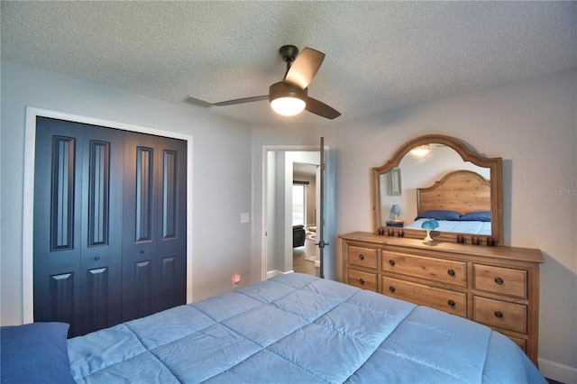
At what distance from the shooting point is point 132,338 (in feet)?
3.90

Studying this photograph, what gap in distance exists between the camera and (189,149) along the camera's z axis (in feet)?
9.11

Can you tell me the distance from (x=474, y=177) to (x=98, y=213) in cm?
333

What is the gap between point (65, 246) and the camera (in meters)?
2.04

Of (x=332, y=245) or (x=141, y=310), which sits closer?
(x=141, y=310)

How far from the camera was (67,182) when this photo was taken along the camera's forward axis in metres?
2.06

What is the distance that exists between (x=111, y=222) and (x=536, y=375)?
2980mm

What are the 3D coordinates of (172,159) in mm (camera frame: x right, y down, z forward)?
(-1195, -340, 2658)

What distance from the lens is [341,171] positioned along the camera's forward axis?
3344 mm

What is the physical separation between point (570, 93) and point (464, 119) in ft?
2.22

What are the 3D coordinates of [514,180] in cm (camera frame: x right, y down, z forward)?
(191, -10, 218)

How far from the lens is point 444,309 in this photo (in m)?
2.15

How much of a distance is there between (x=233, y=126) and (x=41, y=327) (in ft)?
8.44

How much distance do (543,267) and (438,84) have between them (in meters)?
1.69

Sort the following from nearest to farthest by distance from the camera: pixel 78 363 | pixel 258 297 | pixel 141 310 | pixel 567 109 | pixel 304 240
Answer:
1. pixel 78 363
2. pixel 258 297
3. pixel 567 109
4. pixel 141 310
5. pixel 304 240

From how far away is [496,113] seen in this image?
227 cm

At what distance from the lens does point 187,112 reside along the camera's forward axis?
2.77 metres

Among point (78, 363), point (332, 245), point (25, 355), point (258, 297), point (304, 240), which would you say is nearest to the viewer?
point (25, 355)

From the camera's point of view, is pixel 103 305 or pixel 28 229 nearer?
pixel 28 229

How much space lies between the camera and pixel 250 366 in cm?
100

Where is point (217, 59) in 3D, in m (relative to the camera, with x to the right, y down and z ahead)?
(-0.50, -0.93, 1.80)

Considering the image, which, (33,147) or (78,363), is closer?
(78,363)

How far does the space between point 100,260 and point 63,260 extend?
0.80ft
